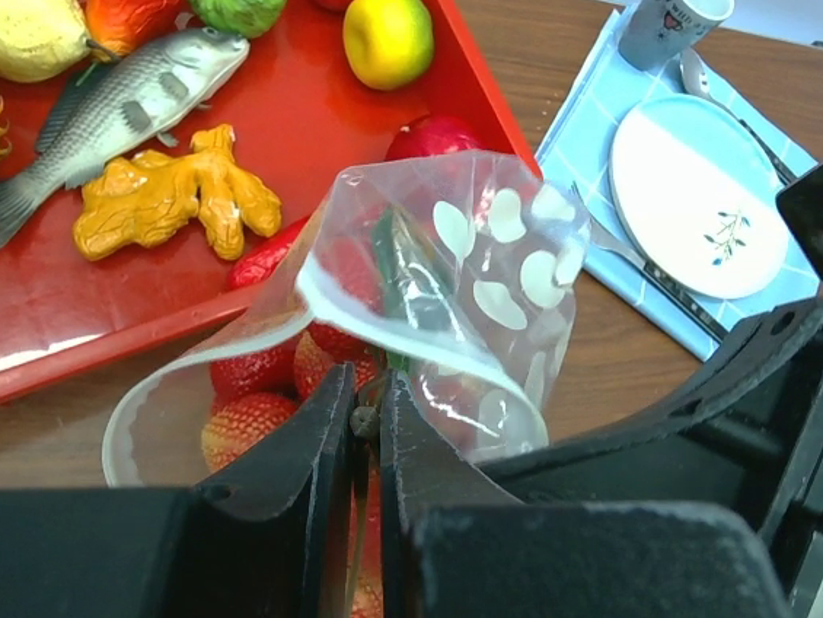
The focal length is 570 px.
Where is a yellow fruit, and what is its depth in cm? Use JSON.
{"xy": [386, 21], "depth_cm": 40.6}
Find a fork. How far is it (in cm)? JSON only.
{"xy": [600, 238], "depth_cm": 49.5}
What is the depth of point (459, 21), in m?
0.42
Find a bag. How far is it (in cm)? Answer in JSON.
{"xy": [442, 260], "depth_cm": 17.4}
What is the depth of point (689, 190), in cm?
54.0
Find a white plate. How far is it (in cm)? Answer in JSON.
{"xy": [710, 225], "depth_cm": 53.5}
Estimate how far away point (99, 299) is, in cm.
36.4
